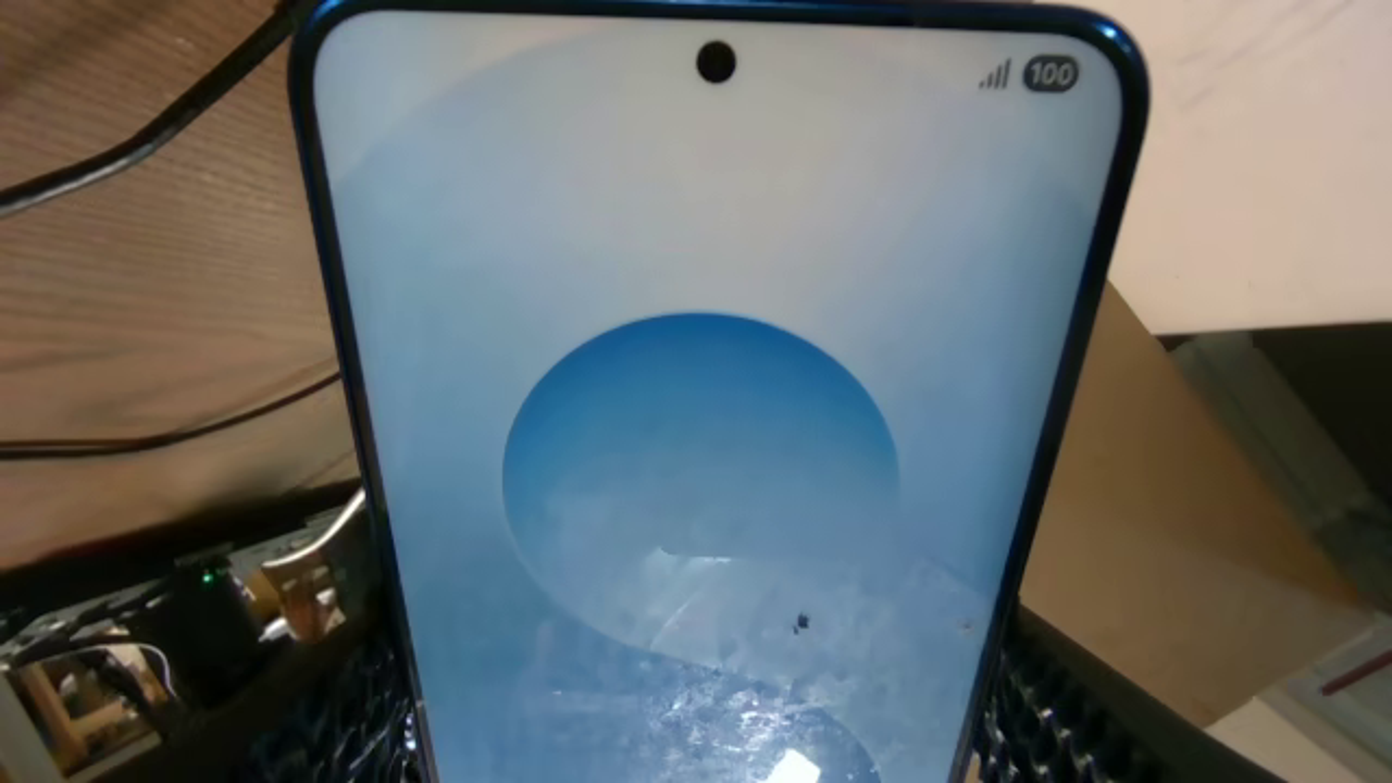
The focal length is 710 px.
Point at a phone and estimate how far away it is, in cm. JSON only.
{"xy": [718, 227], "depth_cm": 6.9}
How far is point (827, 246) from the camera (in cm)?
7.0
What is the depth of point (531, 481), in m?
0.080
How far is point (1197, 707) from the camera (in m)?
0.821
